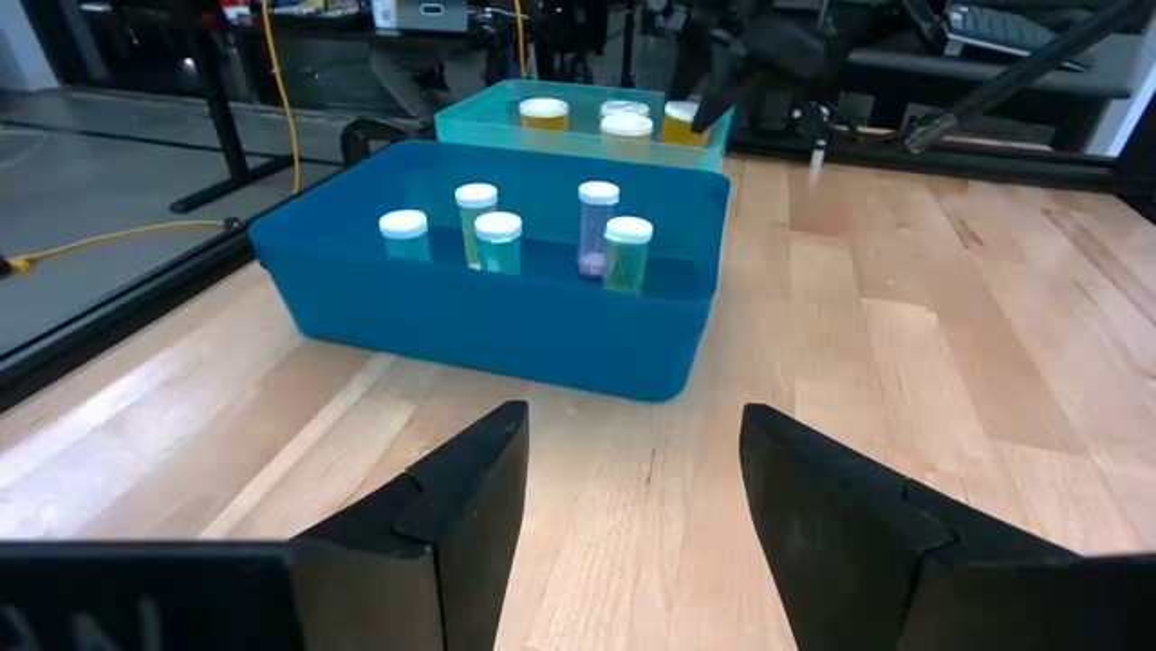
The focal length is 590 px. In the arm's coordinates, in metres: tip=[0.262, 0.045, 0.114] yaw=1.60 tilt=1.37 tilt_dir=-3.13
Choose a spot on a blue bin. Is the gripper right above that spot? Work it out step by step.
Blue bin: pixel (539, 326)
Spot straight below the gripper: below the picture
Gap right in the picture ≈ -0.028 m
Gap up in the picture ≈ 0.173 m
Picture right, in the arm's axes = (cos(yaw), sin(yaw)) = (cos(1.60), sin(1.60)) = (-0.029, 1.000)
Picture up, in the arm's axes = (-sin(yaw), cos(yaw)) = (-1.000, -0.029)
Move = gap right × picture right + gap up × picture up = -0.028 × (-0.029, 1.000) + 0.173 × (-1.000, -0.029) = (-0.172, -0.033) m
Target = tip + move = (0.262, 0.045) + (-0.172, -0.033) = (0.090, 0.012) m
Distance to move = √((-0.172)² + (-0.033)²) = 0.175 m
Lined up (within 0.02 m)? 0.175 ≥ 0.02, so no
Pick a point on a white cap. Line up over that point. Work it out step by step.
White cap: pixel (403, 225)
Spot straight below the gripper: below the picture
Gap right in the picture ≈ -0.110 m
Gap up in the picture ≈ 0.237 m
Picture right, in the arm's axes = (cos(yaw), sin(yaw)) = (cos(1.60), sin(1.60)) = (-0.029, 1.000)
Picture up, in the arm's axes = (-sin(yaw), cos(yaw)) = (-1.000, -0.029)
Move = gap right × picture right + gap up × picture up = -0.110 × (-0.029, 1.000) + 0.237 × (-1.000, -0.029) = (-0.234, -0.117) m
Target = tip + move = (0.262, 0.045) + (-0.234, -0.117) = (0.028, -0.072) m
Distance to move = √((-0.234)² + (-0.117)²) = 0.262 m
Lined up already (within 0.02 m)? 0.262 ≥ 0.02, so no
